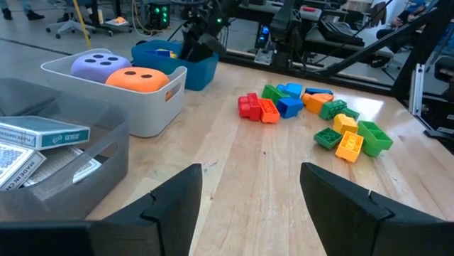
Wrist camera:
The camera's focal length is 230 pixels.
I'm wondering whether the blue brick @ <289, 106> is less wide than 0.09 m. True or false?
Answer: True.
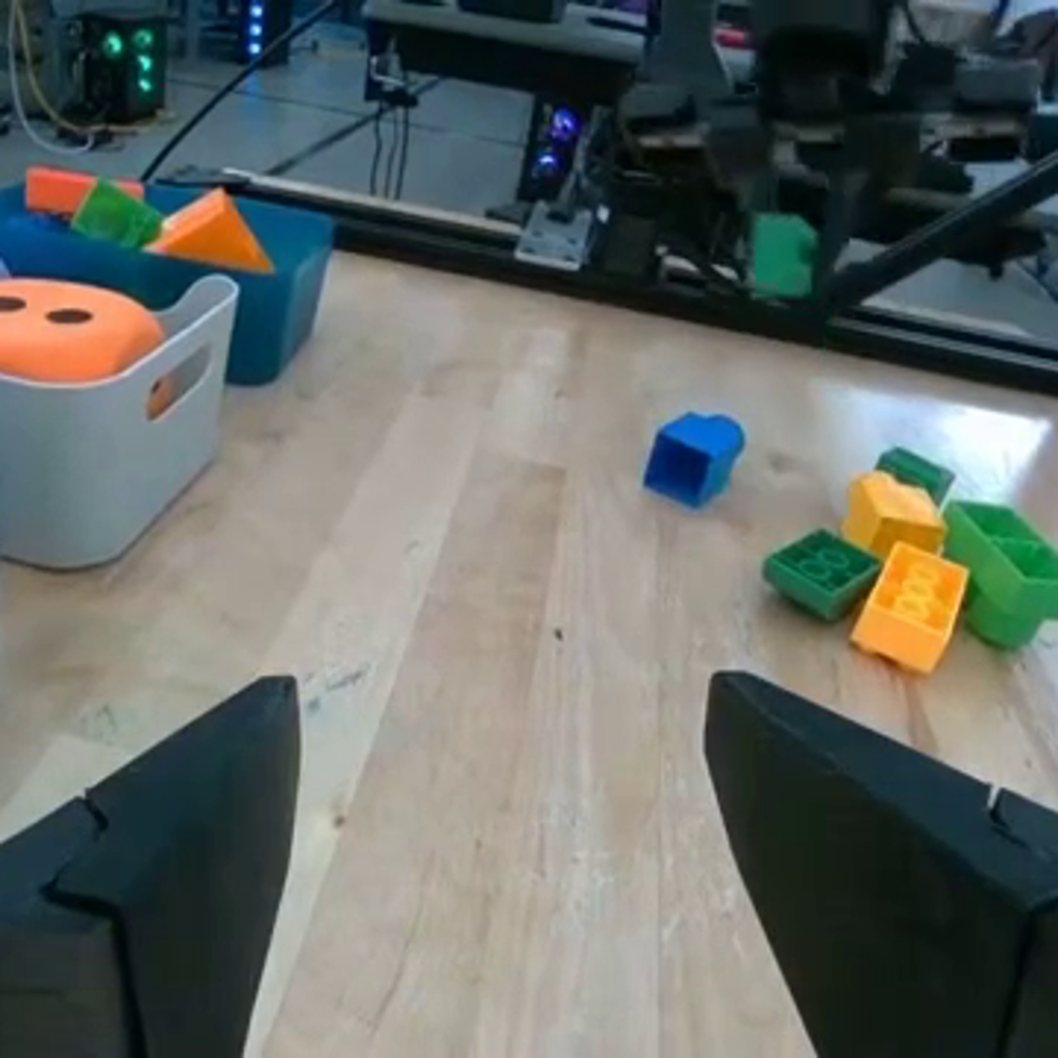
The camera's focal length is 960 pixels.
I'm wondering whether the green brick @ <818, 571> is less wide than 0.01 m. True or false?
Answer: False.
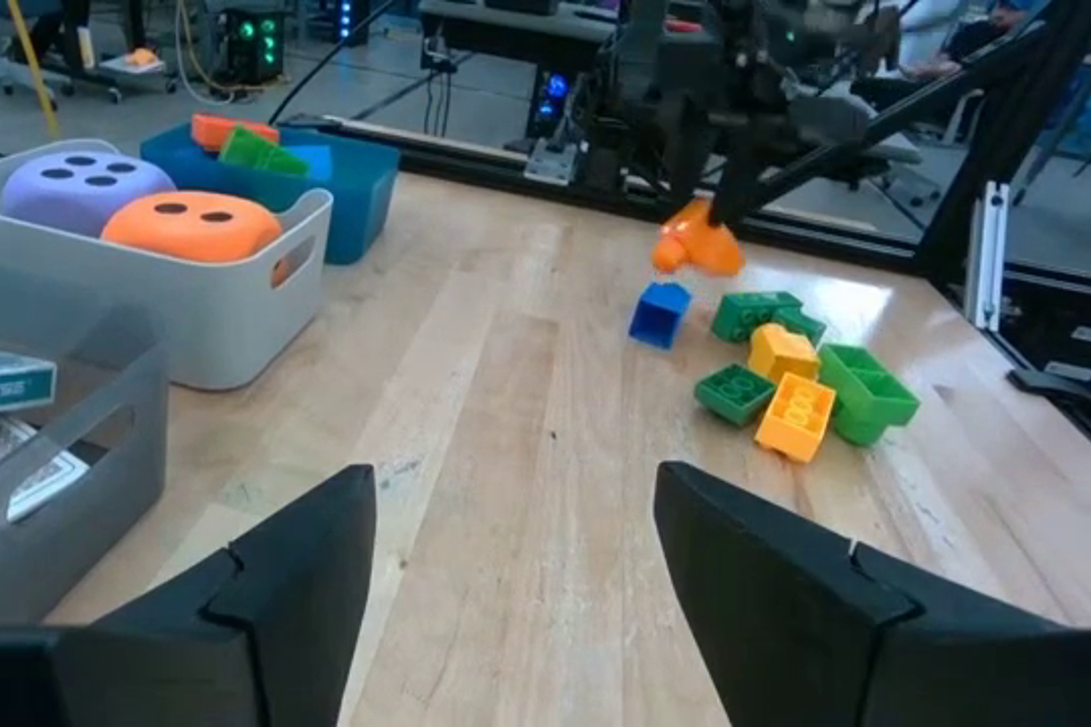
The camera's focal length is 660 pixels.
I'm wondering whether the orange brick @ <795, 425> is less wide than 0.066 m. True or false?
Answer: True.
